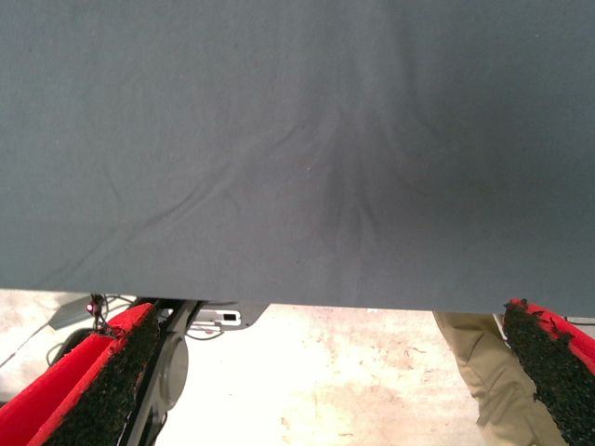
**depth of the surface at <443, 89>
A rough figure will do.**
8 in

**Could you estimate how far the surface at <2, 277> is from the camera? A rough figure will do.**
11 in

**What is the depth value of the surface at <294, 141>? A rough figure will do.**
9 in

**What's the depth to the surface at <503, 56>? A rough figure will do.**
8 in

**I need to know which is nearer the camera, the surface at <469, 364> or the surface at <108, 142>.**
the surface at <108, 142>

**How far from the camera would you say the surface at <188, 209> is? A rough figure will do.**
10 in

